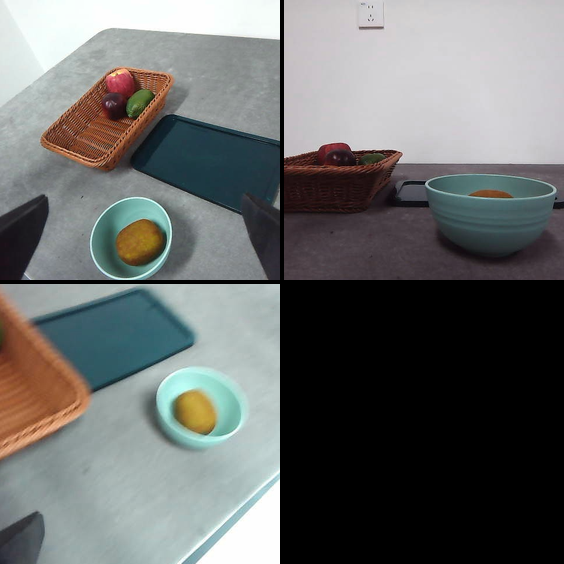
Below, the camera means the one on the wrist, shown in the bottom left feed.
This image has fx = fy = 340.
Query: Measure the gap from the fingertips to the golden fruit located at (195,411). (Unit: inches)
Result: 13.3in
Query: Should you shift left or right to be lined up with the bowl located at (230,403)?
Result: right
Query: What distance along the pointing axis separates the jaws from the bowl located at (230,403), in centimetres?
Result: 37.0cm
